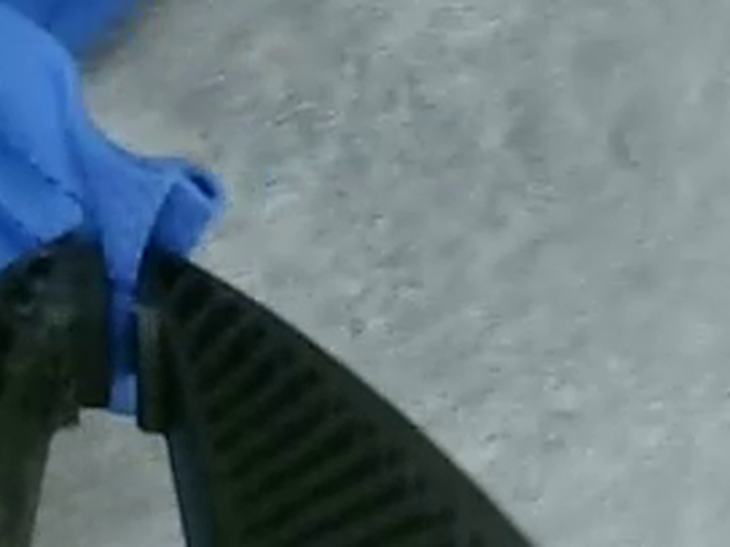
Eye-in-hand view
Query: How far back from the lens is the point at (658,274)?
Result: 33.5 centimetres
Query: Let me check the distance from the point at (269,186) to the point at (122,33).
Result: 5.0 centimetres
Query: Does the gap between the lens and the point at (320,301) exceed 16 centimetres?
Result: yes
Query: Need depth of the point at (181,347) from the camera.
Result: 11.8 centimetres
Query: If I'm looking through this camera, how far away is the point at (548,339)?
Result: 32.6 centimetres
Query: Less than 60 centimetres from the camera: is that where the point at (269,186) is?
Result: yes
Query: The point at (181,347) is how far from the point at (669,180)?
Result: 23.1 centimetres
